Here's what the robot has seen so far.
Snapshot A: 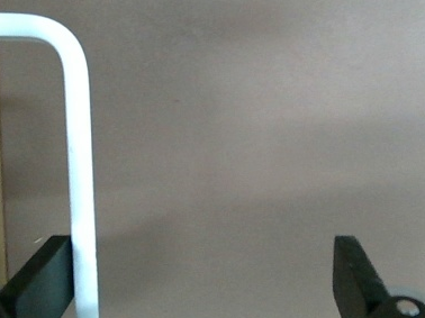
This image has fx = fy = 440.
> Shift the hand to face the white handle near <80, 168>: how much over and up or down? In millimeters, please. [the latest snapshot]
37 to the left and 45 up
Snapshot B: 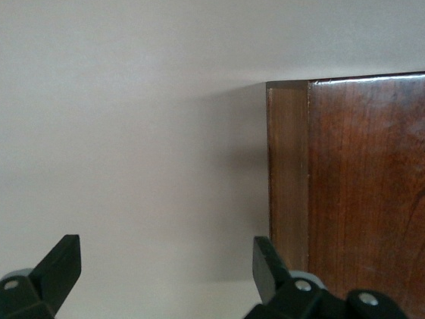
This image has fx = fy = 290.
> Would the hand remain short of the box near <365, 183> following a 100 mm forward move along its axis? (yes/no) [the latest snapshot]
yes
